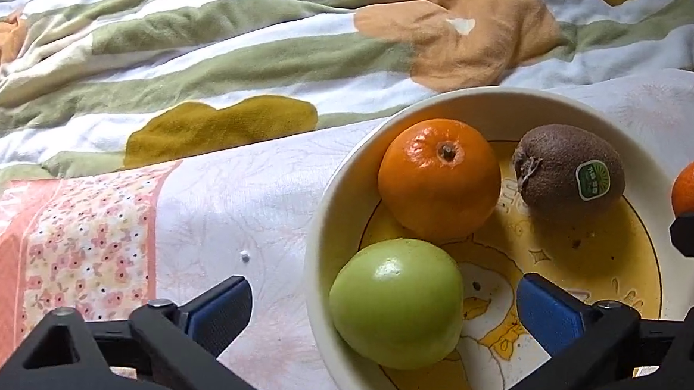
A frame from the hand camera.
**Question:** After rotating the picture a whole turn, is the kiwi on the left or right of the green apple?
**Answer:** right

**Question:** If the picture were rotated 90 degrees to the right, would the kiwi sit below or above the green apple?
**Answer:** below

**Question:** Taking image rows numbered from the bottom, is the row of the kiwi minus the row of the green apple negative or positive?
**Answer:** positive

**Question:** A scan reads the image's pixels row by row starting from the bottom. Which does it reach first, the kiwi or the green apple?
**Answer:** the green apple

